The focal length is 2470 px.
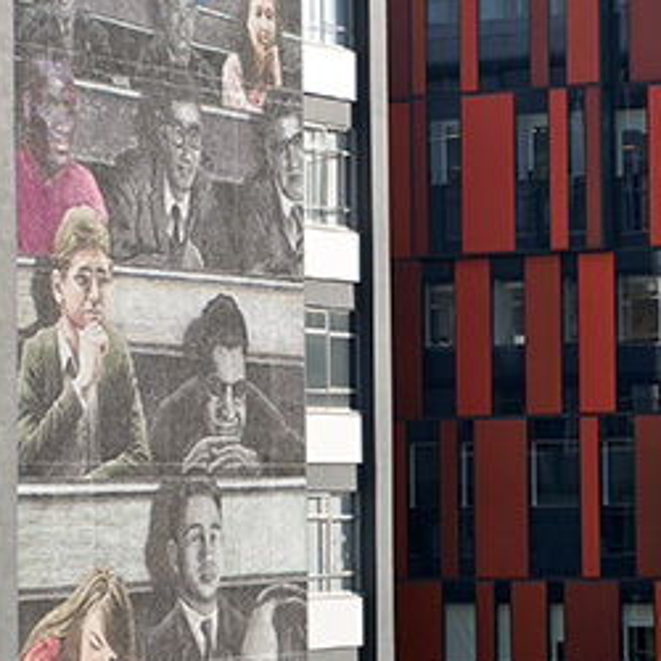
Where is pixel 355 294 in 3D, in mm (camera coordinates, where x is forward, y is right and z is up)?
(49080, 501, 709)

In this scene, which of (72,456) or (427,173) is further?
(427,173)

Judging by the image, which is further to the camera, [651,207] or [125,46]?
[651,207]

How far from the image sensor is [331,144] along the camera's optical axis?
48.7 metres

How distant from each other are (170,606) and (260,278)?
6510mm

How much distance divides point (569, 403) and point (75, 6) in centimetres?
2391

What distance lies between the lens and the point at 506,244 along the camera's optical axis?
62.7 m

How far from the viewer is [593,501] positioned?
6153 cm

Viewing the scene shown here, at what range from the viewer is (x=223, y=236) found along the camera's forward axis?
4505 centimetres

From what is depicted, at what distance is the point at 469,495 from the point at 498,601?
280 centimetres

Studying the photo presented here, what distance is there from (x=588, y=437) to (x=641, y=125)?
312 inches

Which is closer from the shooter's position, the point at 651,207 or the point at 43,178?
the point at 43,178

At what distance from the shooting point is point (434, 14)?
209ft

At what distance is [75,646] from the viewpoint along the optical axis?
4102 centimetres

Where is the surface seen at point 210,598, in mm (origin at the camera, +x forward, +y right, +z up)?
(44434, -2156, -4820)

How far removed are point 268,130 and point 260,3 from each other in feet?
7.74

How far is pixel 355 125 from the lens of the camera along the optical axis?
4916 cm

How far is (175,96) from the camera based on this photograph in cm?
4401

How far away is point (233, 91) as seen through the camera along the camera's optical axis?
4539 cm

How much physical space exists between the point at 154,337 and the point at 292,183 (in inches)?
199

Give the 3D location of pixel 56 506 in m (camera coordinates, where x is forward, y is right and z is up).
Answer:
(40.91, -4.49, -2.90)
